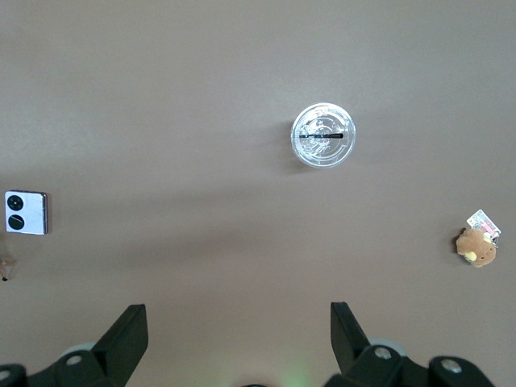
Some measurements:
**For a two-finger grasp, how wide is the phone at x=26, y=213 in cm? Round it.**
8 cm

